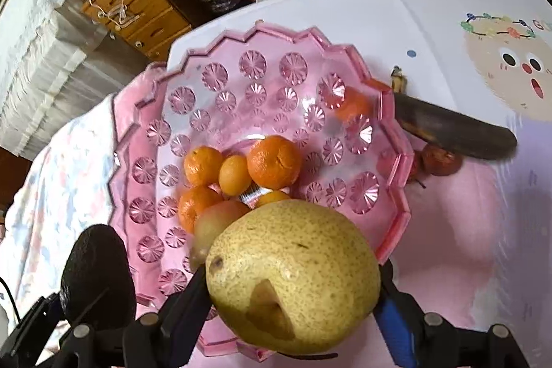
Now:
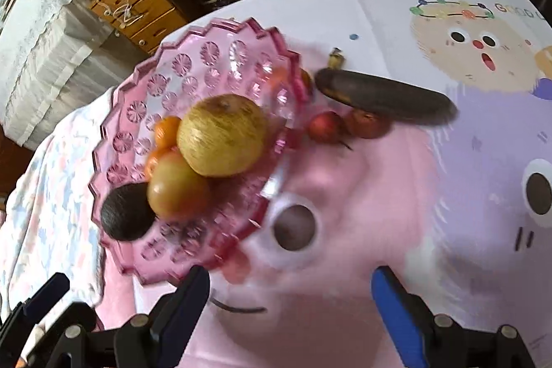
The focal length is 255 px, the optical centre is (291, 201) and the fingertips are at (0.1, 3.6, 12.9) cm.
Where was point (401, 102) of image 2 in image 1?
[476, 140]
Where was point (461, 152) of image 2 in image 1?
[520, 187]
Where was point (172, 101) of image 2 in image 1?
[203, 120]
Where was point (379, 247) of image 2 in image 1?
[450, 285]
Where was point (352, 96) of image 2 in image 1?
[436, 135]
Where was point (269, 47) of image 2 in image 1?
[345, 68]
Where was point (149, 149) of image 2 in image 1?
[178, 179]
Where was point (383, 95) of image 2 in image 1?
[461, 132]
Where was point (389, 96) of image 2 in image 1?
[466, 134]
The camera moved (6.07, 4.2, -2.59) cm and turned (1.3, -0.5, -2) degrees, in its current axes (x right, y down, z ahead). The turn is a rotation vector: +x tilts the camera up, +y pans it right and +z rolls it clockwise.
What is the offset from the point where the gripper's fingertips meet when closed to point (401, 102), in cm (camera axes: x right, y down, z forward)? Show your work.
In image 1: (476, 140)
Lens distortion: too large to triangulate
Depth ~ 17.5 cm
Right of the camera ~ 8.5 cm
Down from the camera ~ -7.7 cm
Offset = (right, down, depth) - fingertips = (8.5, -7.7, 17.5) - (0.1, 3.6, 12.9) = (8.4, -11.3, 4.6) cm
If I closed now, would that point be between the fingertips? no
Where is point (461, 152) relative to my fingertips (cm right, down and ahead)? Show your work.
In image 1: (520, 187)
Lens distortion: too large to triangulate
Depth ~ 18.6 cm
Right of the camera ~ 15.0 cm
Down from the camera ~ -4.3 cm
Offset = (right, down, depth) - fingertips = (15.0, -4.3, 18.6) - (0.1, 3.6, 12.9) = (14.9, -7.9, 5.7) cm
If I closed now, would that point be between the fingertips? no
